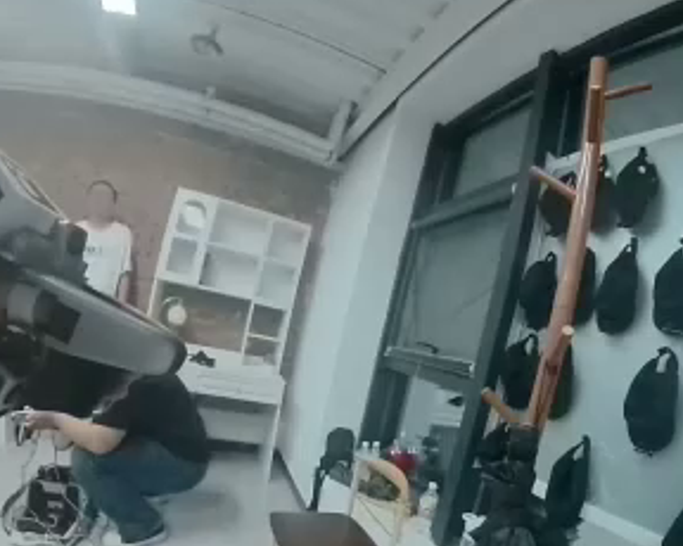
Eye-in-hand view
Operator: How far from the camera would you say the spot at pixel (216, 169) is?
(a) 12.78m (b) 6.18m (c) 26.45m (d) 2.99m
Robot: (d) 2.99m
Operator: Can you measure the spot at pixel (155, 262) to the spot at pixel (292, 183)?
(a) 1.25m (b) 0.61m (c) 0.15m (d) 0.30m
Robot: (a) 1.25m
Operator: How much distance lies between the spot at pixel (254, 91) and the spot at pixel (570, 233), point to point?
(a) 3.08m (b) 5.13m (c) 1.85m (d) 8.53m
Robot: (a) 3.08m
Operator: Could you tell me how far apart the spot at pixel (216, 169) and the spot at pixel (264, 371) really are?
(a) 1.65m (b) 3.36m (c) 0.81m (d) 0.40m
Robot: (a) 1.65m
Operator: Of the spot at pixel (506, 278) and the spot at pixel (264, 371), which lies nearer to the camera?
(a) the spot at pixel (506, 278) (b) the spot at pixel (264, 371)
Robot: (a) the spot at pixel (506, 278)
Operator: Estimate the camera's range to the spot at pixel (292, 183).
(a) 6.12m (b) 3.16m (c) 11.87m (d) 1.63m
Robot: (b) 3.16m
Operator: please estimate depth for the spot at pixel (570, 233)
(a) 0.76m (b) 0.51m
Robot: (b) 0.51m
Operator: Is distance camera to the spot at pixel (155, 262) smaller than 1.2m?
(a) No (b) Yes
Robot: (a) No
